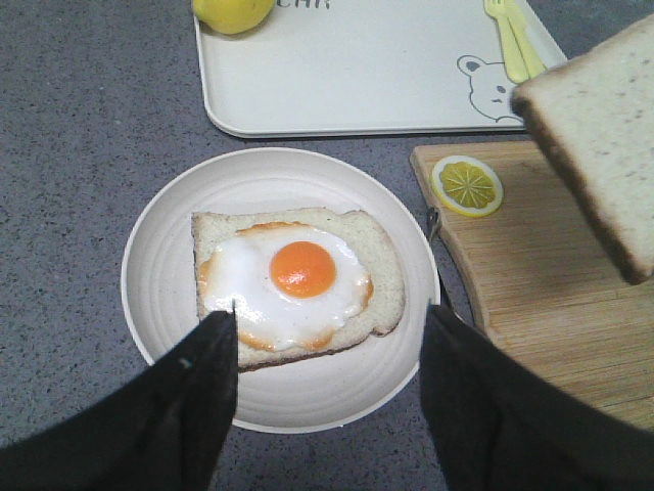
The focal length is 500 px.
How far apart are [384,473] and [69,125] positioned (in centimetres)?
32.6

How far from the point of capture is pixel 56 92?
1.299 ft

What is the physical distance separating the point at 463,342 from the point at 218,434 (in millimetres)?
52

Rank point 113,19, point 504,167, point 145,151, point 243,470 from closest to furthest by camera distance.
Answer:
point 243,470, point 145,151, point 504,167, point 113,19

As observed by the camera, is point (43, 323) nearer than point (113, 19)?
Yes

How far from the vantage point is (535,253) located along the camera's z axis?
374 mm

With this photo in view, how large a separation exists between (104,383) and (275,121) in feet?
0.776

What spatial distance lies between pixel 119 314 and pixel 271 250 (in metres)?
0.100

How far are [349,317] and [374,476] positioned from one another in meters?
0.089

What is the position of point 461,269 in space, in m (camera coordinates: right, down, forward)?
(0.097, 0.034, 0.365)

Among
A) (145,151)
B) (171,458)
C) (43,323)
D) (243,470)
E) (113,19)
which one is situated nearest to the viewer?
(171,458)

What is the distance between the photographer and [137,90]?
413mm

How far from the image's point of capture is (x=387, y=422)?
30.2 centimetres

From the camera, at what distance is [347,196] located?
0.376 meters

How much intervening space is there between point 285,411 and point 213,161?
0.571 ft

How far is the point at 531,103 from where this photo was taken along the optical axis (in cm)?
20.8

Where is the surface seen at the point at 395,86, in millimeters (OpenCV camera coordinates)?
(65, -129, 476)

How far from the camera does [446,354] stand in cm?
9.9

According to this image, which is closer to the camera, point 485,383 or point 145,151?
point 485,383

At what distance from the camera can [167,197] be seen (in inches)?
13.07

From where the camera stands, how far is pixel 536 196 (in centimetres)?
40.8

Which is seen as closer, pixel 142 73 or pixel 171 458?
pixel 171 458

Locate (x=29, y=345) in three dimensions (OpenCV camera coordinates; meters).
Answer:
(-0.170, 0.070, 0.287)
